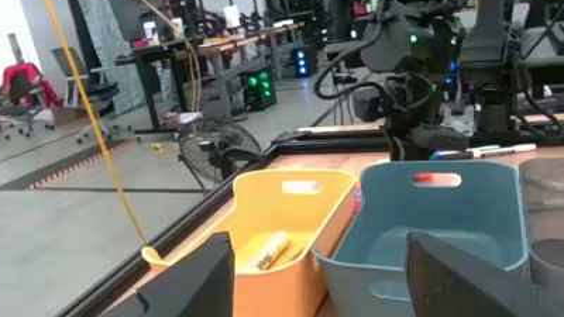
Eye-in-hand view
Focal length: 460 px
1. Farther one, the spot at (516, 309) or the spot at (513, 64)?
the spot at (513, 64)
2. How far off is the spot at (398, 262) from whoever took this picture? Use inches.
17.3 inches
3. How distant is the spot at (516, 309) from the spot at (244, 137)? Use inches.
95.9 inches
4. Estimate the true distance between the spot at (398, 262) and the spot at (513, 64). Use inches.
15.7 inches
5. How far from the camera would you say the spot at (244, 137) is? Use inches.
97.9 inches
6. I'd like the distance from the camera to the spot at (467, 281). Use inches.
3.1 inches
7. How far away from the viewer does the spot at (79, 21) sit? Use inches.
171.5 inches
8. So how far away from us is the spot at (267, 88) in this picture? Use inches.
160.5 inches
